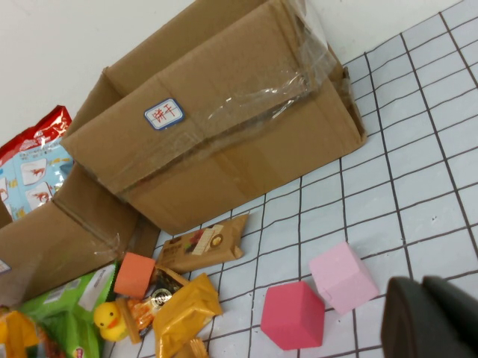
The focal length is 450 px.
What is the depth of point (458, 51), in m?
0.491
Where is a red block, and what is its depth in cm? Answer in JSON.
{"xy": [293, 315], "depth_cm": 34.3}
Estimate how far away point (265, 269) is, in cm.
44.7
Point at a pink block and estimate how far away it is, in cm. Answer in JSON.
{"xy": [342, 274], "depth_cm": 34.3}
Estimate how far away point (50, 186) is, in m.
0.559
